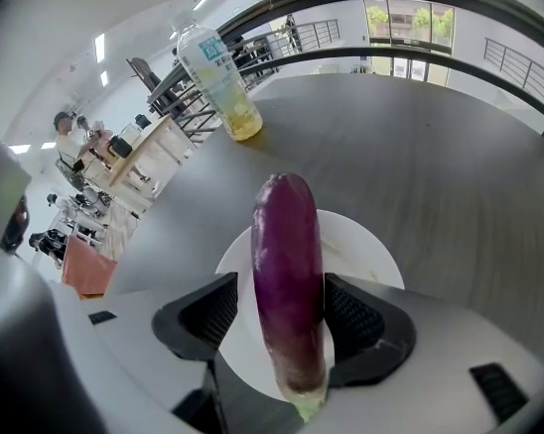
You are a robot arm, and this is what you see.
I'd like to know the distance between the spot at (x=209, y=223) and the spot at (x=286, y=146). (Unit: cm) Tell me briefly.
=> 14.2 cm or so.
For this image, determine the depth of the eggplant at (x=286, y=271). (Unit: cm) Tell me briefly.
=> Approximately 7.5 cm.
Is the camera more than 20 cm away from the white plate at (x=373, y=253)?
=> Nope
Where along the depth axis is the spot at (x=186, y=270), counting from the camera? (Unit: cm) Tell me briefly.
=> The spot at (x=186, y=270) sits about 16.5 cm away.
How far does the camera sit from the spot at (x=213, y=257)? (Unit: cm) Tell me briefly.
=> About 15.8 cm from the camera.
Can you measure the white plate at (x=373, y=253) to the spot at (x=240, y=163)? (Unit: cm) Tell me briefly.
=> Around 19.3 cm.
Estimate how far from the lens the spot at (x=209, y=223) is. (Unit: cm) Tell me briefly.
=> I'd estimate 18.0 cm.
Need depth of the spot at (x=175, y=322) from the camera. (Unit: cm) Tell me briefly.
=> I'd say 4.3 cm.
